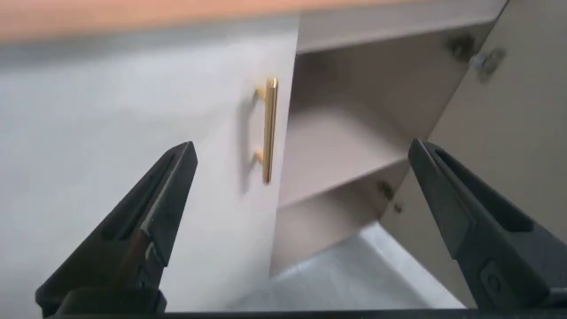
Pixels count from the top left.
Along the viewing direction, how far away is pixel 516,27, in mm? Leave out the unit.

468

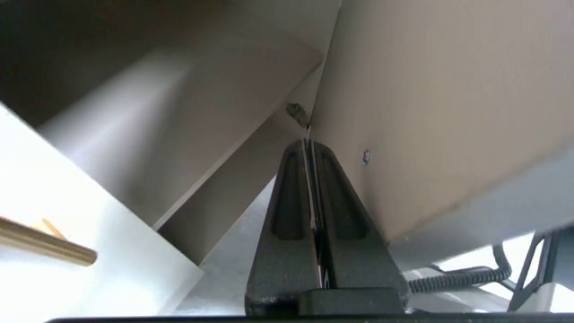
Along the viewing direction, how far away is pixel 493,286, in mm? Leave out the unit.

542

